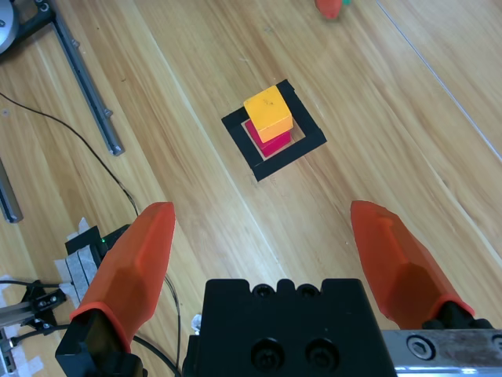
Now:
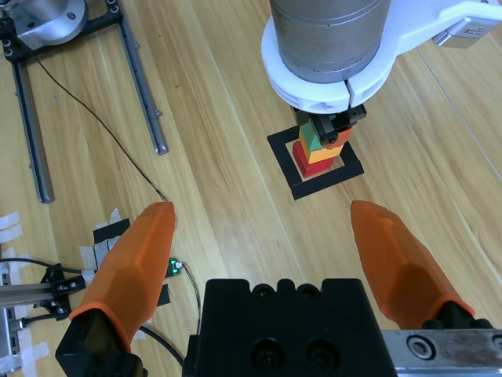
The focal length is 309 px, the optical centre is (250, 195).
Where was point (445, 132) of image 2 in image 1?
[409, 82]
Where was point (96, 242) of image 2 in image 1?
[68, 254]
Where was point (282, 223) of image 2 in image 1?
[248, 207]
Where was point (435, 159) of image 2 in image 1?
[401, 114]
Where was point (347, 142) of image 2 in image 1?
[304, 110]
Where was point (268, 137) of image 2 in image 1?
[223, 119]
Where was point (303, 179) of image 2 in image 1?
[264, 158]
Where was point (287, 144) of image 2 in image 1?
[243, 124]
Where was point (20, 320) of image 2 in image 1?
[10, 339]
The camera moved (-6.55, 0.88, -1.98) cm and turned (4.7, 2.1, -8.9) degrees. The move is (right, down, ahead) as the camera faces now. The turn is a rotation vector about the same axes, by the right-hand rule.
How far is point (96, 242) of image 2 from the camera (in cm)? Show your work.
Same point in image 1: (68, 254)
Lens distortion: small
Without the rotation = (68, 254) rotated by (-4.7, -2.1, 8.9) degrees = (40, 251)
Parallax in x = 40 − 96 = -56 px
Pixels from centre = 40 − 250 = -210 px
Depth = (focal length × move right − pixels from centre × move ahead) ÷ parallax = (309 × (-6.55) − (-210) × (-1.98)) ÷ (-56) = (-2023.95 − 415.8) ÷ (-56) = -2439.75 ÷ (-56) = 43.6 cm
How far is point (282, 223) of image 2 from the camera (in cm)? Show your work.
Same point in image 1: (248, 207)
Lens distortion: small
Without the rotation = (248, 207) rotated by (-4.7, -2.1, 8.9) degrees = (233, 231)
Parallax in x = 233 − 282 = -49 px
Pixels from centre = 233 − 250 = -17 px
Depth = (focal length × move right − pixels from centre × move ahead) ÷ parallax = (309 × (-6.55) − (-17) × (-1.98)) ÷ (-49) = (-2023.95 − 33.66) ÷ (-49) = -2057.61 ÷ (-49) = 42.0 cm
